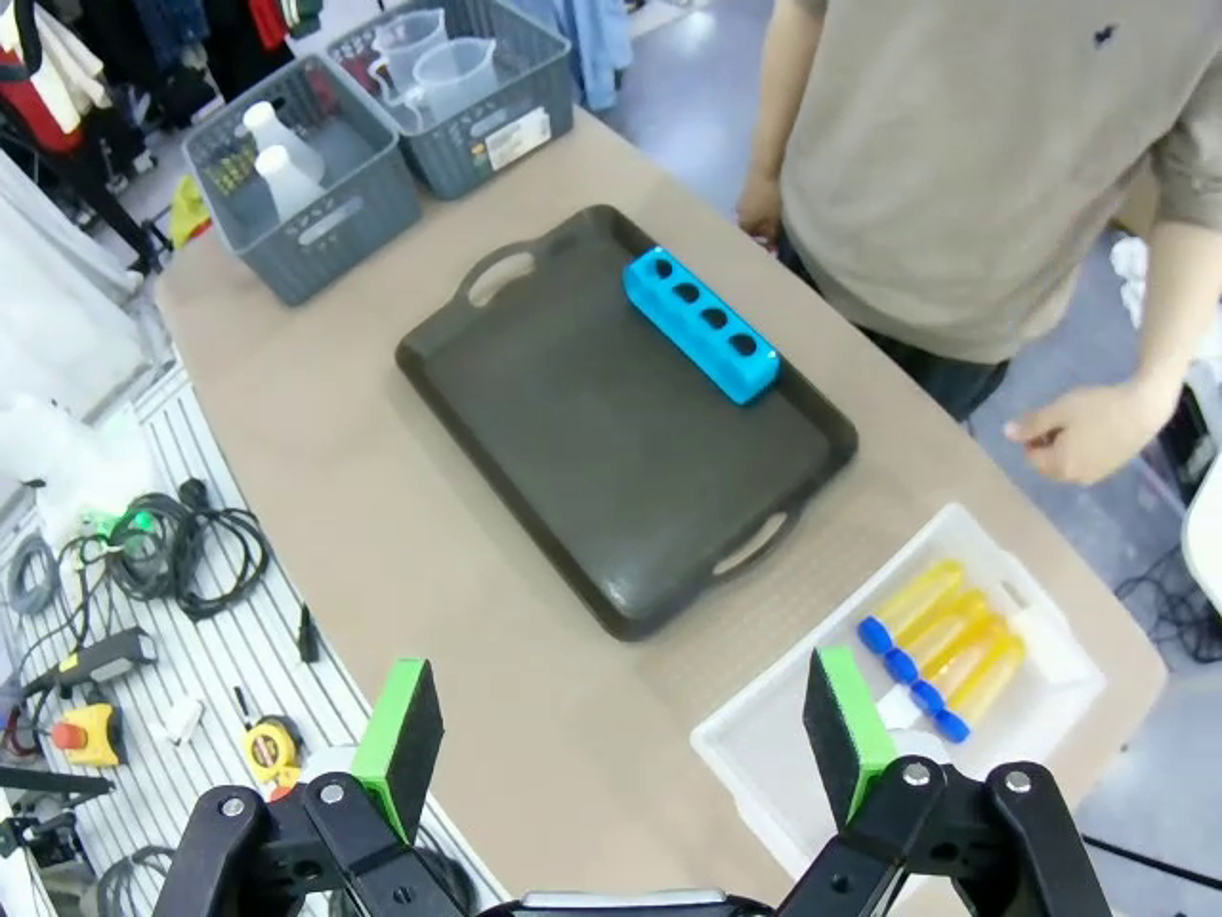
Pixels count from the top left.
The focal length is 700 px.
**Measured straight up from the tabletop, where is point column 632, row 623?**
0.017m

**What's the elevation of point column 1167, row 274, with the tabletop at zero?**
0.202m

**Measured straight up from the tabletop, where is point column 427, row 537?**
0.000m

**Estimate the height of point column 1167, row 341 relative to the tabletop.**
0.187m

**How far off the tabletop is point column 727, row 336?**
0.062m

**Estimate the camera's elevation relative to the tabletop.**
0.597m

